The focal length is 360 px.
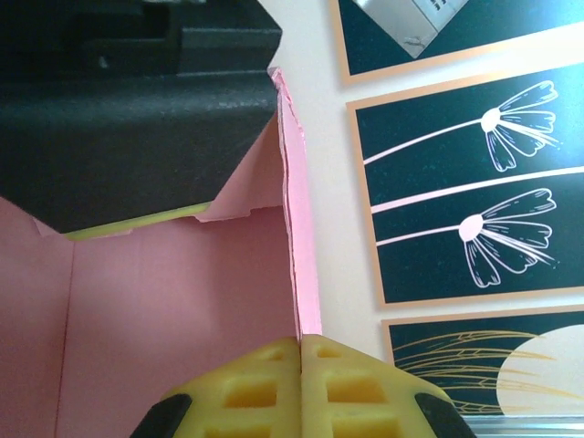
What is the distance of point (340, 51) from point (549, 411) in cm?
67.6

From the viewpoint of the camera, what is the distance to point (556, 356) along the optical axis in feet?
1.860

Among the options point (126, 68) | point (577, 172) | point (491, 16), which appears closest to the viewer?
point (126, 68)

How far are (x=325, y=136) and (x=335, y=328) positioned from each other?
1.057 feet

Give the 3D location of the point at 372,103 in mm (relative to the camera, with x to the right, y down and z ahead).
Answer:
(106, -156, 471)

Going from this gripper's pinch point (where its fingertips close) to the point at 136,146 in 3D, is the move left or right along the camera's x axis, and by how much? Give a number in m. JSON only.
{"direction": "left", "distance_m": 0.032}

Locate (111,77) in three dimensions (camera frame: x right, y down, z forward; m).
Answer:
(-0.031, -0.025, 0.062)

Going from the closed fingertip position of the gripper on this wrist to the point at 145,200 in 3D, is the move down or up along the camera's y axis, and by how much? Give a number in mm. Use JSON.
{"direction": "up", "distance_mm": 40}

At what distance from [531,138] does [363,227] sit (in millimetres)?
244

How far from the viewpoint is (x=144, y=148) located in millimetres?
70

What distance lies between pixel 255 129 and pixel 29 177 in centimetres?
4.4

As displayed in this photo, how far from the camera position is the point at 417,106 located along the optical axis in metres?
0.464

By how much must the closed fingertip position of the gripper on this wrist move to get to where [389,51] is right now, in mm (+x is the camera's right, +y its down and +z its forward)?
(119, -247, 352)

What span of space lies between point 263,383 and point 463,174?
489mm

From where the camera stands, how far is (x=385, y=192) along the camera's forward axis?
0.514m

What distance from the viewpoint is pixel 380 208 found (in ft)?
1.719

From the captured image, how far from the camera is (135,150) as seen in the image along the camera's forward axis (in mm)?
69

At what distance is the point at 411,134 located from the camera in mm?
478

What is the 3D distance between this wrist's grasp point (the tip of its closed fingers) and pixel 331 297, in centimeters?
51.2

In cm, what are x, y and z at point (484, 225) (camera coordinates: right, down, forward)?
(27.4, 0.4, 50.8)

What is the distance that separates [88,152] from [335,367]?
0.062 metres

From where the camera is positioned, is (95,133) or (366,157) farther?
(366,157)

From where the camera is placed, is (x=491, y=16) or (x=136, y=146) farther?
(x=491, y=16)

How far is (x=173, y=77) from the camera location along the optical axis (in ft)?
0.221

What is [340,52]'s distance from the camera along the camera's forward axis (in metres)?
0.454

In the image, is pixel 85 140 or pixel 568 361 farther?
pixel 568 361

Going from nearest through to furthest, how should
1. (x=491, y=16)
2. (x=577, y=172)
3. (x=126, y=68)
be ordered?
(x=126, y=68) → (x=491, y=16) → (x=577, y=172)
